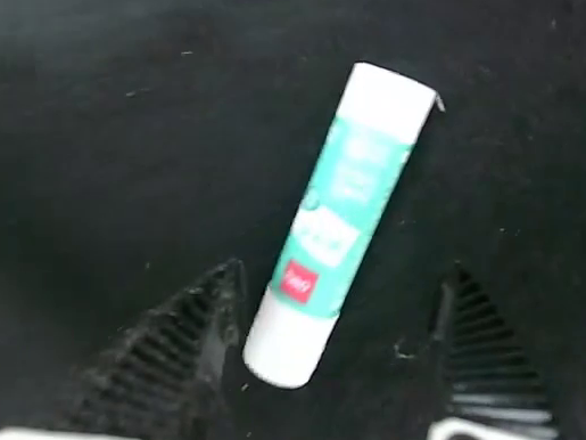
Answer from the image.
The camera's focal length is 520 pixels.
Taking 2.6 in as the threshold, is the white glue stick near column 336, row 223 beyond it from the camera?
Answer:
yep
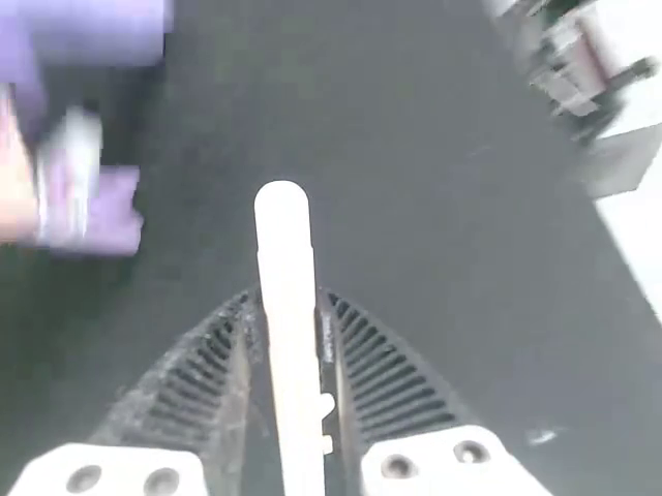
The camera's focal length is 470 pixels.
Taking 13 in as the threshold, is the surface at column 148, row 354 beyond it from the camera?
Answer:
nope
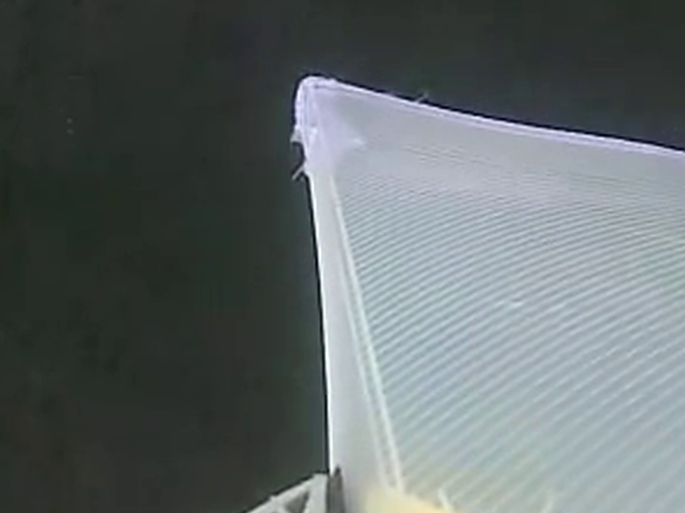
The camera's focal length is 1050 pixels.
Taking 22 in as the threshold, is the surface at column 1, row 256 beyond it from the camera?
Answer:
nope
